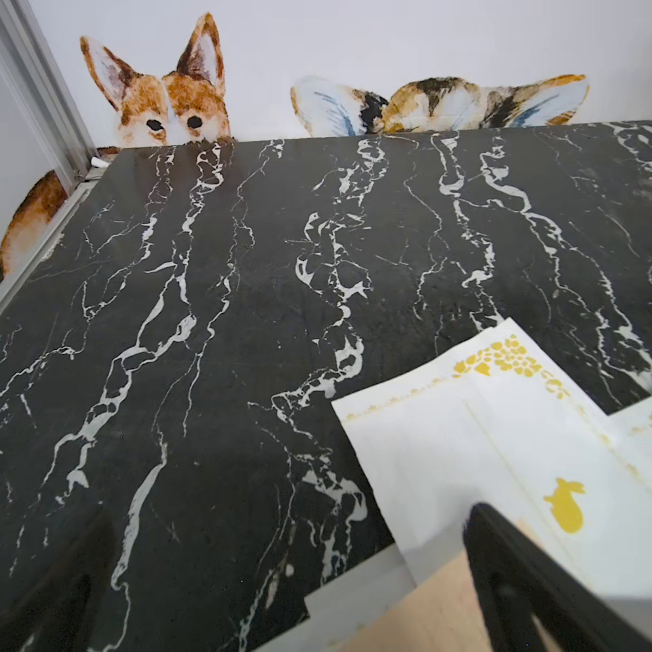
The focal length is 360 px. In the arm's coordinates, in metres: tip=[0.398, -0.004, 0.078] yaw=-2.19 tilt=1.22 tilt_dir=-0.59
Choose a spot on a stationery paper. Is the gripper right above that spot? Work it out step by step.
Stationery paper: at (483, 426)
Going straight down, the gripper lands at: (304, 577)
Error right in the image ≈ 0.081 m
Error up in the image ≈ 0.049 m
Image right, in the arm's axes = (cos(yaw), sin(yaw)) = (cos(-2.19), sin(-2.19)) = (-0.580, -0.814)
Image up, in the arm's axes = (-sin(yaw), cos(yaw)) = (0.814, -0.580)
Move = error right × image right + error up × image up = 0.081 × (-0.580, -0.814) + 0.049 × (0.814, -0.580) = (-0.007, -0.094) m
Goal = tip + move = (0.398, -0.004) + (-0.007, -0.094) = (0.391, -0.098) m
Distance to move = √((-0.007)² + (-0.094)²) = 0.094 m
Lined up (within 0.02 m)? 0.094 ≥ 0.02, so no
